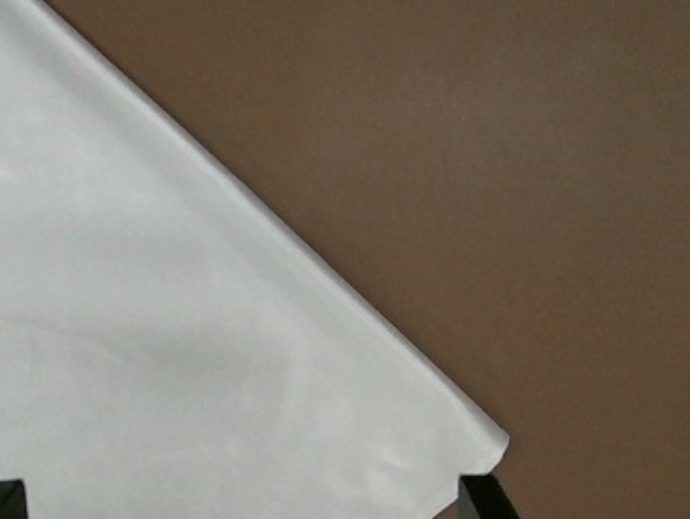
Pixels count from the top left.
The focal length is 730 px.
What distance is the surface at (230, 410) from the camera at?
Options: 28.5 centimeters | 121.3 centimeters | 58.8 centimeters
58.8 centimeters
What distance is the surface at (63, 455) from the camera at?
Options: 58.7 centimeters | 32.6 centimeters | 105.7 centimeters
58.7 centimeters
What distance is the surface at (132, 217) from the camera at?
Options: 103.4 centimeters | 56.8 centimeters | 17.1 centimeters | 31.2 centimeters
56.8 centimeters
